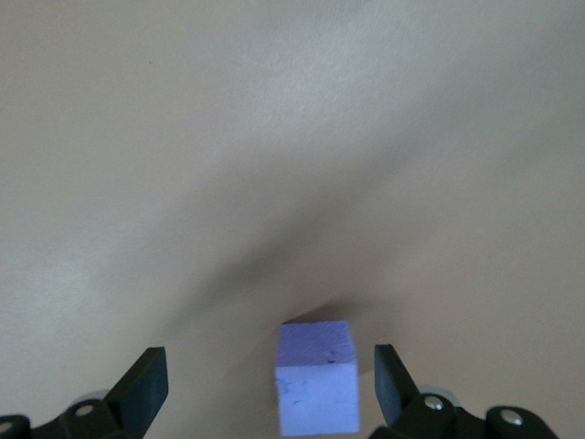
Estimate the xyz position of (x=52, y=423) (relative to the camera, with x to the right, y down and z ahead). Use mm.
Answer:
(-72, 60, 104)

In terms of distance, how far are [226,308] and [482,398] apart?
25.0 cm

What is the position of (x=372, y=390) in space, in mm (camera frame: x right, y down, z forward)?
(72, 157, 324)

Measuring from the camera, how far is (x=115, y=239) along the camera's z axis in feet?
0.961

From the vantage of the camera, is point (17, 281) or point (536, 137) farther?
point (17, 281)

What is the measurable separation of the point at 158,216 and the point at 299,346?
154mm

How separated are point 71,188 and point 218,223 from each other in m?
0.121

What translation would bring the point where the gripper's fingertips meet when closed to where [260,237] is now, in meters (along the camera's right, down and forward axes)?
(-0.017, -0.046, 0.128)

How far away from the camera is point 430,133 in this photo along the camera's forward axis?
0.892 ft

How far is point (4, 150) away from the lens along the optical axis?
0.910 feet

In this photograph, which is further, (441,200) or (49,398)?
(49,398)

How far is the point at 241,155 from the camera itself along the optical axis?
27.7 cm

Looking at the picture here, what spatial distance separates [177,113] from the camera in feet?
0.887

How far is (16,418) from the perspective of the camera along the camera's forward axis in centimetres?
9.8

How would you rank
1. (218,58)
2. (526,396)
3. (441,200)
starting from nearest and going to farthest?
(218,58) → (441,200) → (526,396)

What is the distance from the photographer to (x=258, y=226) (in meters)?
0.290

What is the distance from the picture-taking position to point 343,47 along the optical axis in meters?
0.259

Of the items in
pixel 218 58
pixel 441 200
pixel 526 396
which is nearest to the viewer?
pixel 218 58

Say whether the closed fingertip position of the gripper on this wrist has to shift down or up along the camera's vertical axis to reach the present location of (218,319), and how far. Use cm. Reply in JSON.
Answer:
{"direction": "down", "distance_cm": 2.7}

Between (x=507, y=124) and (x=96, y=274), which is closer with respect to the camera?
(x=507, y=124)

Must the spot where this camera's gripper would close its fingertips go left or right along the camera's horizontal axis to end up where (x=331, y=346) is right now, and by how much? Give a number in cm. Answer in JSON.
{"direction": "right", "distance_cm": 3.9}

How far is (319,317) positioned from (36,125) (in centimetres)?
27.6

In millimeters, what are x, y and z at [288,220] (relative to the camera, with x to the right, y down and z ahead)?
(-5, 0, 288)

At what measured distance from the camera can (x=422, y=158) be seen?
0.276 meters

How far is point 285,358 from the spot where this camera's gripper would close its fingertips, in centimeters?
11.2

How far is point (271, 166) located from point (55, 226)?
187mm

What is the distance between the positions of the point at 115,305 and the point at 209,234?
10.7 cm
